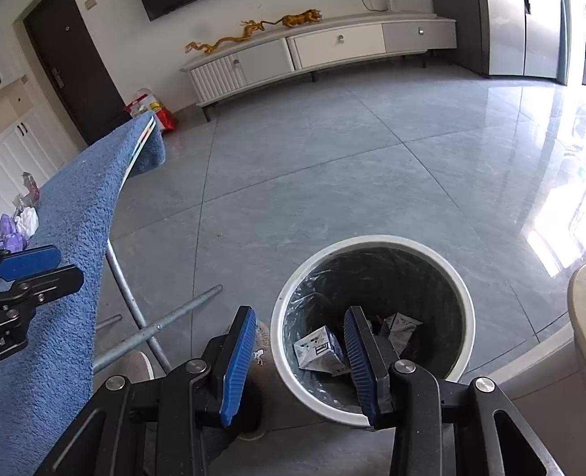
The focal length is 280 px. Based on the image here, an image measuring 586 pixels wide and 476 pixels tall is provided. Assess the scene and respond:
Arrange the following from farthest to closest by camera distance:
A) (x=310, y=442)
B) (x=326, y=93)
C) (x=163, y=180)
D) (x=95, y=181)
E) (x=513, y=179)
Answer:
(x=326, y=93), (x=163, y=180), (x=513, y=179), (x=310, y=442), (x=95, y=181)

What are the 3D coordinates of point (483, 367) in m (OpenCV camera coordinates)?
(0.372, 0.254, 0.402)

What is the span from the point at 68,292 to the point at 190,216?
0.866m

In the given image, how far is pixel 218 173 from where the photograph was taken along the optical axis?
110.0 cm

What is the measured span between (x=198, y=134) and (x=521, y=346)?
1.716 meters

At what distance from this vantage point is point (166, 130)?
5.573 feet

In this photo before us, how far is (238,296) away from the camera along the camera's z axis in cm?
67.9

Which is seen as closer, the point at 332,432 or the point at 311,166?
the point at 332,432

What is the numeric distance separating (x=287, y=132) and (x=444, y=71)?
121.2 centimetres

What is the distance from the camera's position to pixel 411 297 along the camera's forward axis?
384mm

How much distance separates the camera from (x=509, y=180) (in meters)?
0.686

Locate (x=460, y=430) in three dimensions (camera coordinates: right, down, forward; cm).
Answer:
(5.0, 5.7, 5.6)

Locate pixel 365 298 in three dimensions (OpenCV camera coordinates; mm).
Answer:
(118, 98, 430)

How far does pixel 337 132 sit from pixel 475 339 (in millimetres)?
919

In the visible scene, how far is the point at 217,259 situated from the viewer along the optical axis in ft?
2.563

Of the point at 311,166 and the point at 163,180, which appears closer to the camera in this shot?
the point at 311,166

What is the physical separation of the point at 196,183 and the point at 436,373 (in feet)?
3.573

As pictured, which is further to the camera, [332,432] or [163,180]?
[163,180]

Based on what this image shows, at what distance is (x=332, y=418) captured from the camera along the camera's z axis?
0.753ft

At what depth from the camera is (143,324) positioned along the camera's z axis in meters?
0.382

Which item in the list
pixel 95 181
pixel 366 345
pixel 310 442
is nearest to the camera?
pixel 366 345

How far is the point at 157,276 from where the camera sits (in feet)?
2.652

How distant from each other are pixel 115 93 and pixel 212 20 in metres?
1.360
